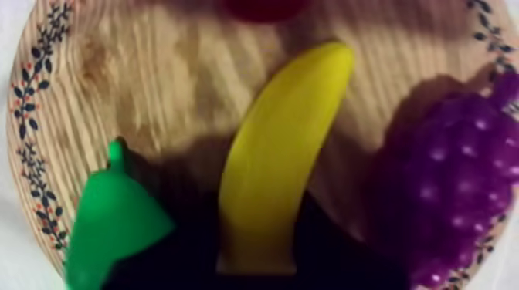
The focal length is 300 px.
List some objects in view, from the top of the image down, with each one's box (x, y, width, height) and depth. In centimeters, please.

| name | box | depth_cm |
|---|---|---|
| round wooden plate | [8, 0, 509, 272] | 12.7 |
| red toy fruit | [368, 73, 151, 215] | 10.0 |
| green toy pear | [66, 141, 110, 149] | 10.9 |

